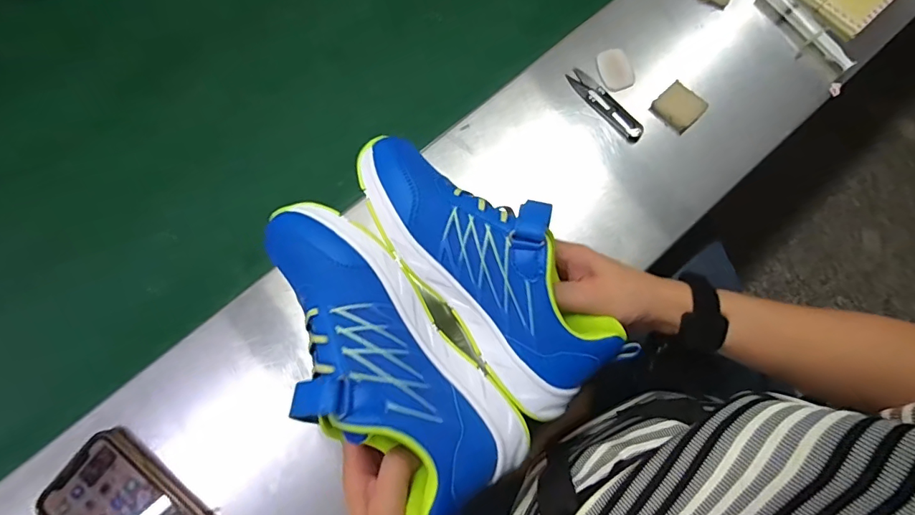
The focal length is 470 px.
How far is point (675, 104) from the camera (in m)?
0.49
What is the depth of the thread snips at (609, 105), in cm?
49.9
